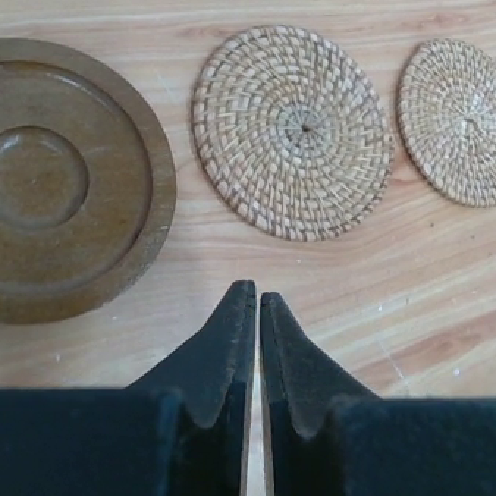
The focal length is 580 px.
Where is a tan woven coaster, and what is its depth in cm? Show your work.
Pixel: (294, 141)
Edges: (253, 30), (327, 237)
Apparent span = sqrt((327 - 253)^2 + (237 - 30)^2) = 220 px
Physical span: about 10.5 cm
Distance from the camera = focal length * physical span / apparent span = 580 * 10.5 / 220 = 27.7 cm
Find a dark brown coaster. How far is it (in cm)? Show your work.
Pixel: (19, 168)
Edges: (19, 40), (19, 322)
Apparent span = 322 - 40 = 282 px
Physical span: about 10.7 cm
Distance from the camera = focal length * physical span / apparent span = 580 * 10.7 / 282 = 22.0 cm
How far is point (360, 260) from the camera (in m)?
0.28
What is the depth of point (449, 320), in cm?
29.7
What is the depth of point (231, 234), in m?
0.25
